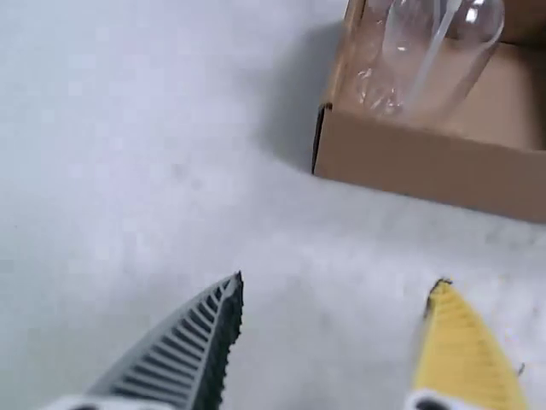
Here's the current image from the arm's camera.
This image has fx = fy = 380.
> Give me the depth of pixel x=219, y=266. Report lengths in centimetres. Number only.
18.9
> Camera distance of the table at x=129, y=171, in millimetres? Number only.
217
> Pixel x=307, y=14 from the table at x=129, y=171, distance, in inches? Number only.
7.1
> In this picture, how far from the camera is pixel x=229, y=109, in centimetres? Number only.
24.2
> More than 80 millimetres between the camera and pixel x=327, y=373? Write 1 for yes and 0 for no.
1
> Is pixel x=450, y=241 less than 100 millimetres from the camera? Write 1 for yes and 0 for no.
0
